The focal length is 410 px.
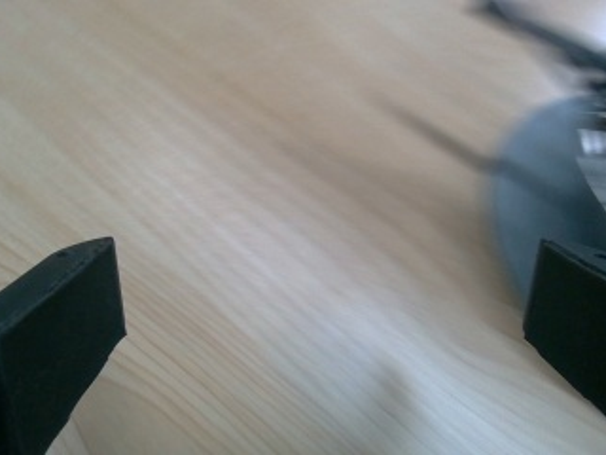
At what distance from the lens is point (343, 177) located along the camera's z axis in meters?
0.178

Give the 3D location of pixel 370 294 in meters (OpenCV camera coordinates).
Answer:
(0.025, 0.025, 0.154)

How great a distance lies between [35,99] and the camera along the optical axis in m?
0.187

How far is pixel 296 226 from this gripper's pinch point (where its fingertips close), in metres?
0.054

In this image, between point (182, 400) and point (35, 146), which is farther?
point (35, 146)

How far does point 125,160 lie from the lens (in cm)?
17.5

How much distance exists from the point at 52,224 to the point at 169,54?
105 mm

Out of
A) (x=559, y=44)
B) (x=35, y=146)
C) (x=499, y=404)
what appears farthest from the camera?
(x=35, y=146)

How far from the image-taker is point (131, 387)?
0.133 meters

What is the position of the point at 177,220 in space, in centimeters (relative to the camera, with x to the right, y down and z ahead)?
(-5.1, -0.3, 16.3)

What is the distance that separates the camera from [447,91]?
0.206 m

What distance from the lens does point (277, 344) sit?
14.3 centimetres

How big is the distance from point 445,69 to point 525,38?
2.18 inches

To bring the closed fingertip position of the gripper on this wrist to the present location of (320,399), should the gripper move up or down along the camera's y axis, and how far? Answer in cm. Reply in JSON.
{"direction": "down", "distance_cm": 5.0}

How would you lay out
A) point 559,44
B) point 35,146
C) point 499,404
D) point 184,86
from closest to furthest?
point 559,44
point 499,404
point 35,146
point 184,86

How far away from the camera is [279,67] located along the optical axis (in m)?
0.207

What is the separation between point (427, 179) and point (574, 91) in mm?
101

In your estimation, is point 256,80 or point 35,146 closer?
point 35,146

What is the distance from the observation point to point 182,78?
0.655ft

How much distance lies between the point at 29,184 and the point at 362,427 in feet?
0.526

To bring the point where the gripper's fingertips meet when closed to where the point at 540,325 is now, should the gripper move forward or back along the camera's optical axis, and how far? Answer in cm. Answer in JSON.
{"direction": "back", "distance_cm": 2.3}

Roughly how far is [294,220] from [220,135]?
0.054m

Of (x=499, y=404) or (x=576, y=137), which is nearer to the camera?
(x=499, y=404)

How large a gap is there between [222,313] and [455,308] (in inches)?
3.36

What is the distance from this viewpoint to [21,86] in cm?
19.1

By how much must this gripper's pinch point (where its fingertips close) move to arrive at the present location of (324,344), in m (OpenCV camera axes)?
(0.004, 0.034, 0.032)

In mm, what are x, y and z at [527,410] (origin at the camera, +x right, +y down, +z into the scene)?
(74, 61, 140)
